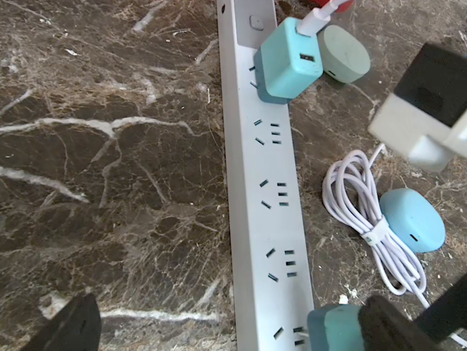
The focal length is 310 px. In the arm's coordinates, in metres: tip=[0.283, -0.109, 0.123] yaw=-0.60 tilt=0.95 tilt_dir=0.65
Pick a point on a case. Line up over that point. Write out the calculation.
Case: pixel (412, 220)
Spot straight below the gripper: (151, 297)
Gap right in the image ≈ 0.213 m
Gap up in the image ≈ 0.052 m
Image right, in the arm's axes = (cos(yaw), sin(yaw)) = (cos(-0.60), sin(-0.60)) = (0.825, -0.565)
Image up, in the arm's axes = (-sin(yaw), cos(yaw)) = (0.565, 0.825)
Move = gap right · image right + gap up · image up = 0.213 · (0.825, -0.565) + 0.052 · (0.565, 0.825) = (0.205, -0.077) m
New position = tip + move = (0.283, -0.109) + (0.205, -0.077) = (0.488, -0.186) m
Length of the move = √(0.205² + (-0.077)²) = 0.219 m
Lined up to begin with (within 0.02 m)? 0.219 ≥ 0.02, so no
